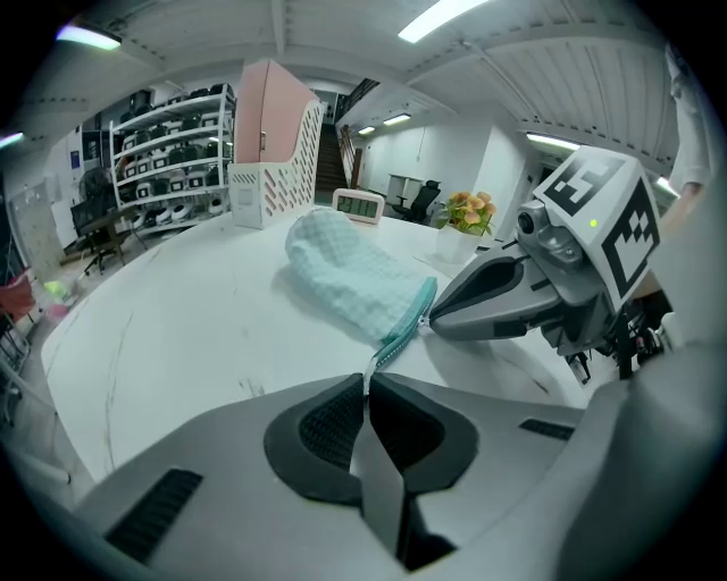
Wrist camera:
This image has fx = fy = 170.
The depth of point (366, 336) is 5.7 in.
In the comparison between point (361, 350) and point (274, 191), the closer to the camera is point (361, 350).
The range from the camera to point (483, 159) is 82.4 in.
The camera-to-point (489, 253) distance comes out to 5.8 in.
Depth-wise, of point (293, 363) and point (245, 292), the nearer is point (293, 363).
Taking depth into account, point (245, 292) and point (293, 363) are 4.0 in apart.
